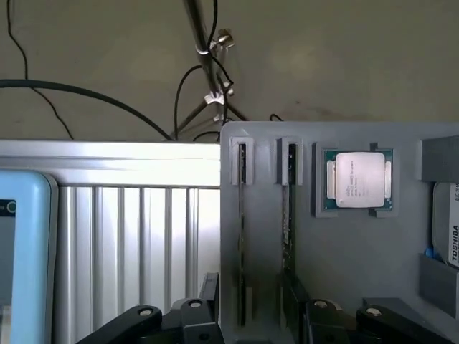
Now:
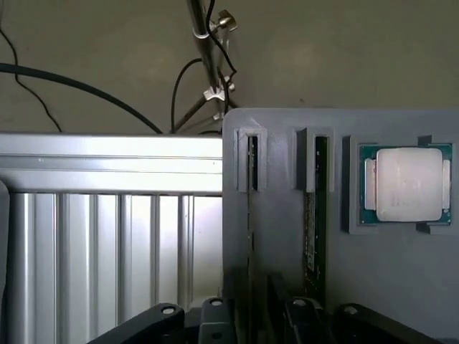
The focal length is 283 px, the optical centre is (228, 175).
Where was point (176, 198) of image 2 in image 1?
[184, 190]
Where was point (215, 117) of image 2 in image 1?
[215, 119]
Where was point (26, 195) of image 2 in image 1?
[68, 188]
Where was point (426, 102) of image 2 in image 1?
[416, 104]
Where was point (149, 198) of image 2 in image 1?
[164, 190]
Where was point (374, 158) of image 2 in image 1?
[333, 160]
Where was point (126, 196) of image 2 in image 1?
[146, 189]
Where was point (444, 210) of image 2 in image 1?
[386, 199]
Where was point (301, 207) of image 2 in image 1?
[280, 197]
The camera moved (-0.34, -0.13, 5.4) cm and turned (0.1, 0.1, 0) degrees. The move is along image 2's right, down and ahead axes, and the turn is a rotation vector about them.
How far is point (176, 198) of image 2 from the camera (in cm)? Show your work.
Same point in image 1: (184, 190)
Lens distortion: small
With the camera's turn undone = (184, 190) rotated by (-0.1, -0.1, 0) degrees = (183, 190)
Shift in y = 190 - 198 = -8 px, too small to triangulate
Depth by eye ≈ 18.2 cm
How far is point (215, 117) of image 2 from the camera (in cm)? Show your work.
Same point in image 1: (215, 119)
Lens distortion: small
With the camera's turn undone = (215, 119) rotated by (-0.1, -0.1, 0) degrees = (215, 120)
Shift in y = 120 - 117 = 3 px, too small to triangulate
Depth by eye ≈ 98.2 cm
